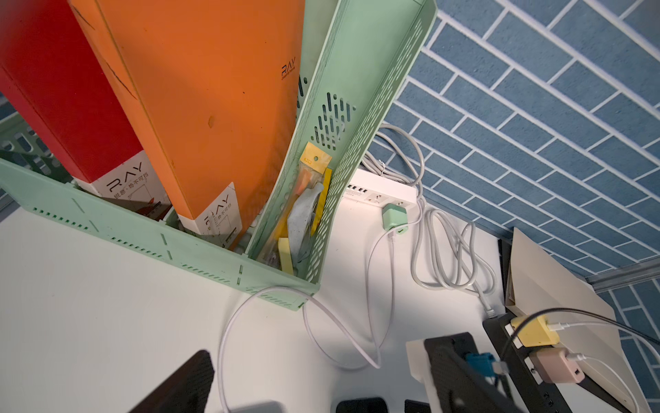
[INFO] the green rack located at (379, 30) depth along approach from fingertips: 28.6 cm
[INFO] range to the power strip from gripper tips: 34.8 cm
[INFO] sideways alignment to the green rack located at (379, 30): 6.9 cm right
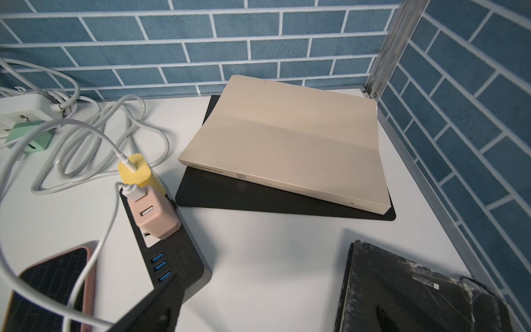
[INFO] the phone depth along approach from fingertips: 7.7 cm
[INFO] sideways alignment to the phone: 24.9 cm left
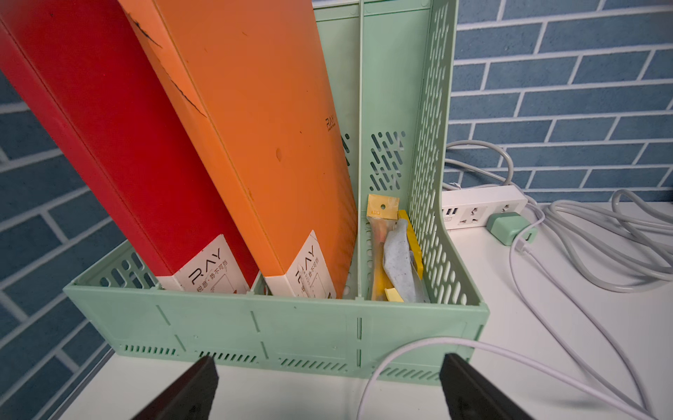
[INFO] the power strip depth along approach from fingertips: 25.3 cm
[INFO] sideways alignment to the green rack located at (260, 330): 5.4 cm left
